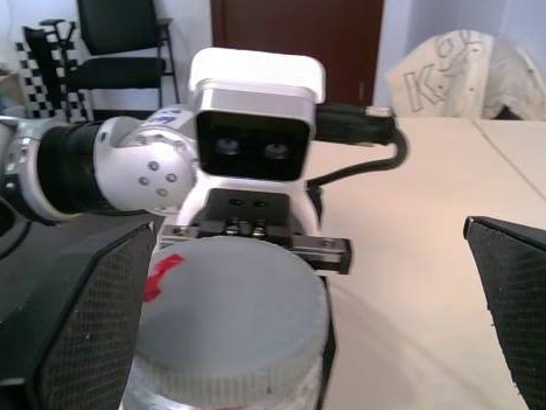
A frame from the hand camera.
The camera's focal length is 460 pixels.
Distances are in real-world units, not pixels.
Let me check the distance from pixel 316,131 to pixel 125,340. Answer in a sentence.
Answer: It's about 12.6 cm.
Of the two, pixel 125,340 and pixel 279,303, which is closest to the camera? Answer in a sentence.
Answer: Pixel 125,340 is nearer.
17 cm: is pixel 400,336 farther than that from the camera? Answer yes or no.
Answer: yes
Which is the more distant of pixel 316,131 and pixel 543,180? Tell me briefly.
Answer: Pixel 543,180.
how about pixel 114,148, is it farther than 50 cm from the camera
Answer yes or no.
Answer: no
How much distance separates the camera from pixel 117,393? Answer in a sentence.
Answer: Its depth is about 7.8 cm.
